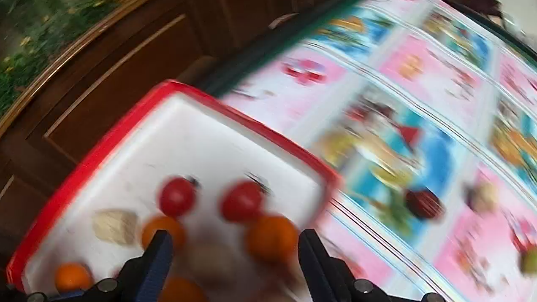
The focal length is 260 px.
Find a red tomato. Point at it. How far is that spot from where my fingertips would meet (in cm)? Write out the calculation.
Where the fingertips would meet: at (236, 241), depth ~ 12.9 cm
Red tomato: at (179, 191), depth ~ 18.8 cm
Forward = object depth - fingertip depth = 18.8 - 12.9 = 5.9 cm
Right of the fingertips ~ -4.1 cm
Down from the fingertips ~ -2.1 cm
Total distance = sqrt(forward**2 + right**2 + down**2) = sqrt(5.9**2 + (-4.1)**2 + (-2.1)**2) = 7.5 cm
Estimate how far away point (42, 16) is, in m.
0.537
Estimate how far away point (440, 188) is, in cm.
16.5
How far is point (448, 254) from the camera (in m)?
0.139
